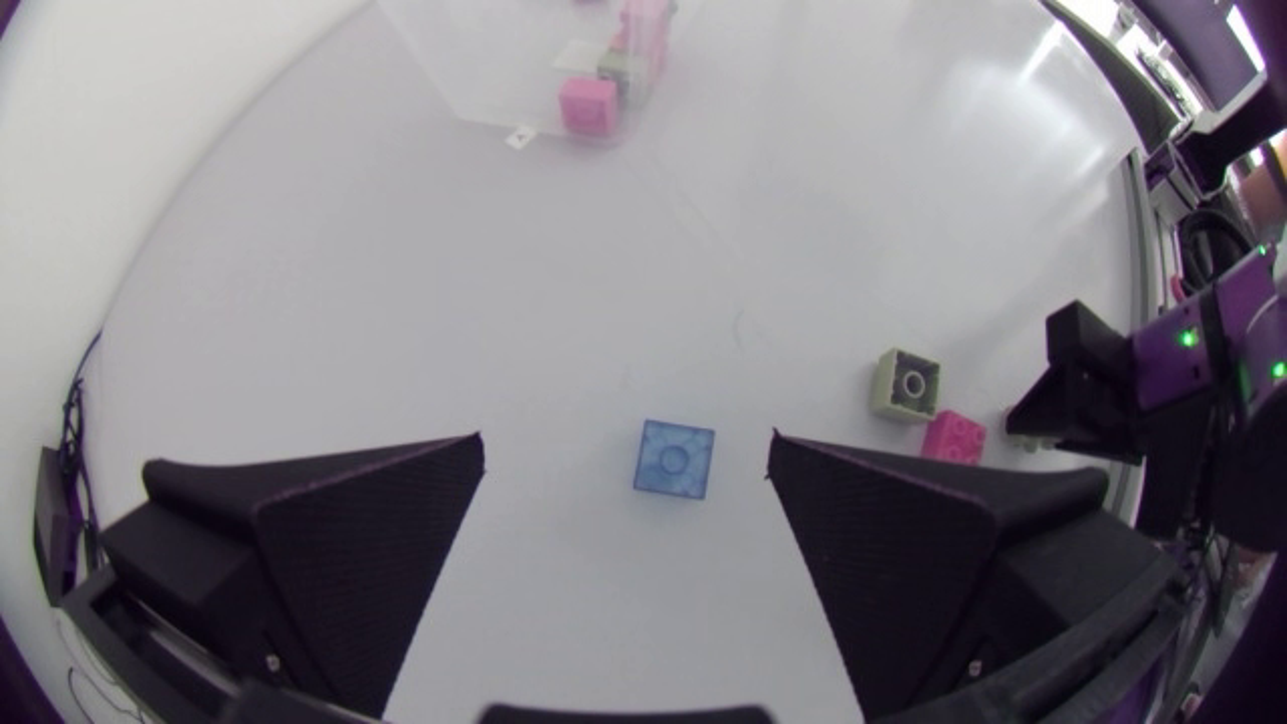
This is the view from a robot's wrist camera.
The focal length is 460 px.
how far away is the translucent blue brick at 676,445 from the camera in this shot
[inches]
7.6 inches, roughly.
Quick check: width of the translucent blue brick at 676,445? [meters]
0.030 meters, roughly.
